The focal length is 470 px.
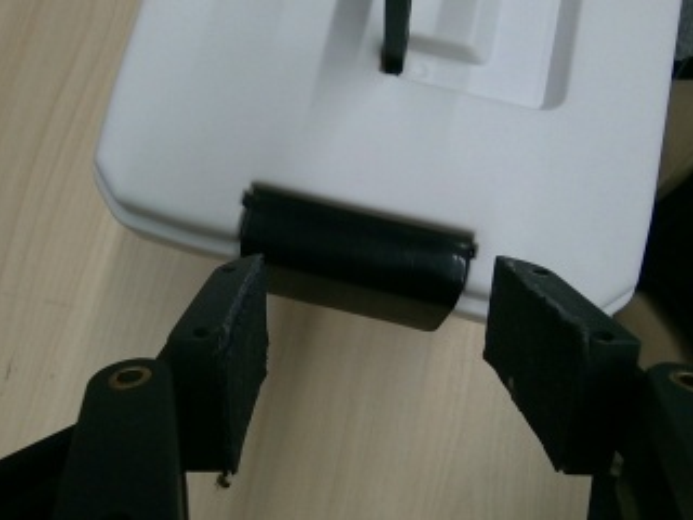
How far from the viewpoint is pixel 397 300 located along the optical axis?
145 millimetres

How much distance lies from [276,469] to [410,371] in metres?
0.095

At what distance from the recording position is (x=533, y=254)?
0.458ft

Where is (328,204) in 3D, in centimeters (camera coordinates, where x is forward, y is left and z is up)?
(14.1, 0.6, 1.7)

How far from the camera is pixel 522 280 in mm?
89

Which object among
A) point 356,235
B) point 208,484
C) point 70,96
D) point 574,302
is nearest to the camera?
point 574,302

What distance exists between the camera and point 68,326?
0.277 metres

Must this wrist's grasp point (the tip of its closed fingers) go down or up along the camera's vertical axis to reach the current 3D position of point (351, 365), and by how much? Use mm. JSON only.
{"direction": "down", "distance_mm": 55}

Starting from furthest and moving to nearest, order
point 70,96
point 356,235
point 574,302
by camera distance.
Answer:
point 70,96 > point 356,235 > point 574,302

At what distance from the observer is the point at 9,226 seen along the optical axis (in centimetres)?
28.6

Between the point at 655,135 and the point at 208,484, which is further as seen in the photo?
the point at 208,484

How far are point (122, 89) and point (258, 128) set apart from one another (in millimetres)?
46

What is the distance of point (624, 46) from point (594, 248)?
0.070 metres

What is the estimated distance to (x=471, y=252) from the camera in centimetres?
13.8

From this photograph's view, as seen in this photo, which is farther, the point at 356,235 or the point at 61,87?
the point at 61,87

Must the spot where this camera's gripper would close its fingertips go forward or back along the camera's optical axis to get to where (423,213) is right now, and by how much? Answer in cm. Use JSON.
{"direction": "forward", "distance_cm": 2.9}

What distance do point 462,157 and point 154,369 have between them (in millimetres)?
110

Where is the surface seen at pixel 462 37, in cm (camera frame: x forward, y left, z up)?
(15.0, -3.7, 7.1)

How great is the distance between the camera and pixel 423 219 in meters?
0.141

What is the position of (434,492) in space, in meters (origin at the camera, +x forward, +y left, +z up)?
(0.266, -0.050, -0.132)

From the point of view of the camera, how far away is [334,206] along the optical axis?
0.141m

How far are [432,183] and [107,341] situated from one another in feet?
0.743

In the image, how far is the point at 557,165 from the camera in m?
0.145

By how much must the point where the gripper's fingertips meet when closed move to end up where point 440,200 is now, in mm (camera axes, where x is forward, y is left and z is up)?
(29, -20, 24)

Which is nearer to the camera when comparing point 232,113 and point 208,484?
point 232,113

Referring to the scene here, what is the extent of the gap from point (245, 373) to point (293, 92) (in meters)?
0.097

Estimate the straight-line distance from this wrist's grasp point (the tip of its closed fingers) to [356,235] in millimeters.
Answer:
31
